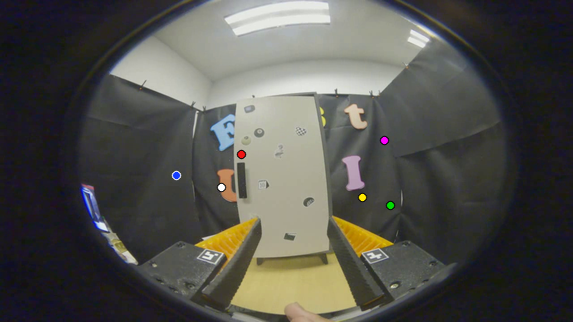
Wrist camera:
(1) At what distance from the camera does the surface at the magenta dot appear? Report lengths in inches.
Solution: 41.4
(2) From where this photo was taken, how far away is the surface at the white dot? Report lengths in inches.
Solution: 43.2
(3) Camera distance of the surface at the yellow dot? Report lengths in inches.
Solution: 42.1
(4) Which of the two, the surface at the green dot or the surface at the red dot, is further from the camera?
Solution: surface at the green dot
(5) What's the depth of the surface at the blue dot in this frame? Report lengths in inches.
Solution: 37.1
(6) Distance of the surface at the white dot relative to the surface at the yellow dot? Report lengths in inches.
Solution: 45.4
